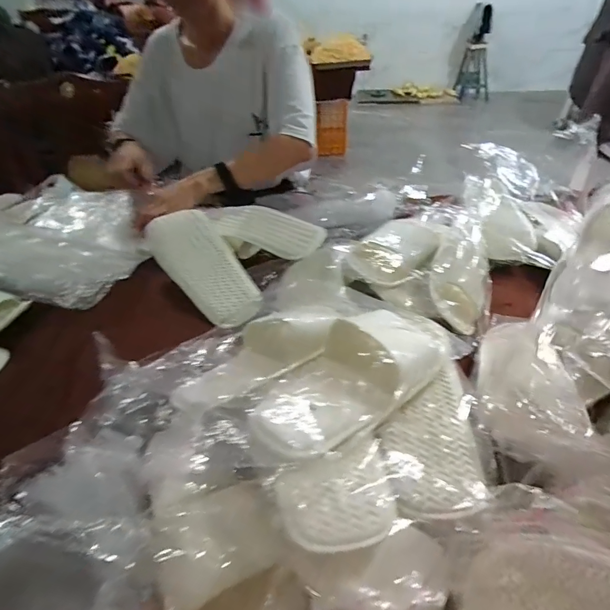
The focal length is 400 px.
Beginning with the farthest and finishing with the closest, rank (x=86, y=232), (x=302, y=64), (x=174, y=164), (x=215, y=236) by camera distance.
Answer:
(x=174, y=164)
(x=302, y=64)
(x=86, y=232)
(x=215, y=236)

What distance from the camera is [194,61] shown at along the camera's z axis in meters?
0.884

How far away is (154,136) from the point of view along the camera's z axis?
3.353 feet

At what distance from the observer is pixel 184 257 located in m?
0.662

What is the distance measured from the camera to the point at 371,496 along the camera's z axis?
12.04 inches

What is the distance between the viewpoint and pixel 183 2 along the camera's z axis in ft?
2.420

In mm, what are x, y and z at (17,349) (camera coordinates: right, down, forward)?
(-405, 63, 571)

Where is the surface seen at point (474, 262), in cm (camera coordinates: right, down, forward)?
(23.6, -5.9, 56.3)

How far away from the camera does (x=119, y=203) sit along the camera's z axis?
0.876 metres

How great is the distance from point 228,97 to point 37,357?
0.827 m

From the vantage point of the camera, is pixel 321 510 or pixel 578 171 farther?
pixel 578 171

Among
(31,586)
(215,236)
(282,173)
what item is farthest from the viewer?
(282,173)

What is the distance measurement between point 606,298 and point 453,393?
0.194m

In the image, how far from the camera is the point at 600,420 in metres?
0.395

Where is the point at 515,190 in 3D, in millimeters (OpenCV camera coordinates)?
(397, -214, 761)

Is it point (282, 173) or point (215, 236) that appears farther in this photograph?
point (282, 173)

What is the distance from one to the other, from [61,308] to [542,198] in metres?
0.865

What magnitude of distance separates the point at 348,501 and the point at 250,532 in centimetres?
8.8

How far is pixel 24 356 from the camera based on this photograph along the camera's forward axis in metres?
0.564

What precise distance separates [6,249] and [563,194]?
3.202ft

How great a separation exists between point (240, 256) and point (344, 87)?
6.750ft

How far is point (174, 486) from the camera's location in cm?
37.2

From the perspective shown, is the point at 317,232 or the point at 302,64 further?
the point at 302,64
